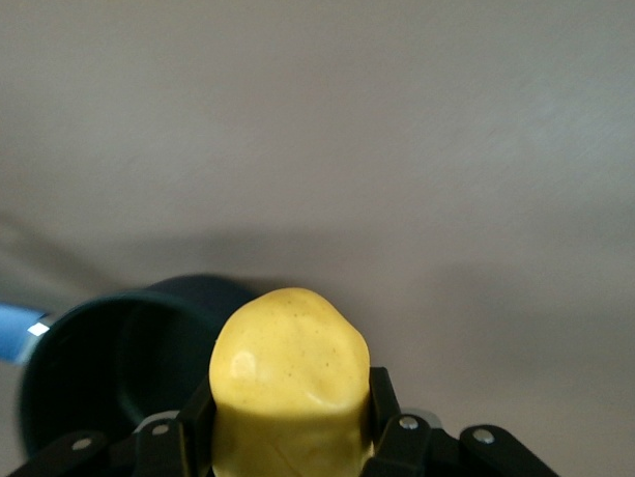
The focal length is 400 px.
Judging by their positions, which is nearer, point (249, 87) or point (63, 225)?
point (249, 87)

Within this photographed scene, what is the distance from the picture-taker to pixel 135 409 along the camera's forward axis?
0.303 m

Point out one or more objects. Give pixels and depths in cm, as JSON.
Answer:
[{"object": "potato", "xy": [290, 389], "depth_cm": 12.3}]

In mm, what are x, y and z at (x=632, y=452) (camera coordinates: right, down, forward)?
(217, 147, 271)

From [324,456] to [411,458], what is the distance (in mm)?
36

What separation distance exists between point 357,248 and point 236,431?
18.0 centimetres

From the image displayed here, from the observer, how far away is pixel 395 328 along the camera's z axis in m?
0.289

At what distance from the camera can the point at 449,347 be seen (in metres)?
0.284

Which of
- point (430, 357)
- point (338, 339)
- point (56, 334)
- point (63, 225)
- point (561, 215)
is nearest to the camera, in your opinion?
point (338, 339)

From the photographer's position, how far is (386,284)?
28.7cm

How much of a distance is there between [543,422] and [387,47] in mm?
283

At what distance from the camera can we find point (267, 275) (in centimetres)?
30.0

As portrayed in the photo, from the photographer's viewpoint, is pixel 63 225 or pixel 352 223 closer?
pixel 352 223

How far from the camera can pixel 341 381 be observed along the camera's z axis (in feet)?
0.418

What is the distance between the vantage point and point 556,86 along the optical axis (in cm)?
25.5

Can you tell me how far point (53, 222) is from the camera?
12.77 inches

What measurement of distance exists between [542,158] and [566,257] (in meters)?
0.069

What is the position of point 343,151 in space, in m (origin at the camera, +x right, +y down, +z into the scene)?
(0.018, -0.061, 0.282)
